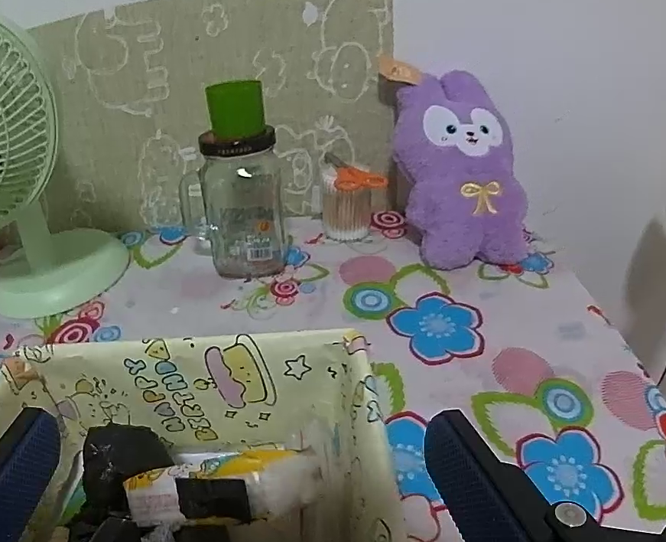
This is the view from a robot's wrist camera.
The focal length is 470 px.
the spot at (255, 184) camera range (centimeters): 41.1
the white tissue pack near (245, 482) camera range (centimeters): 15.5
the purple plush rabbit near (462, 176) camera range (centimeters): 44.8
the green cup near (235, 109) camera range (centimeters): 38.5
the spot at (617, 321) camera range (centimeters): 75.6
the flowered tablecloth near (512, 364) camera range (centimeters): 34.9
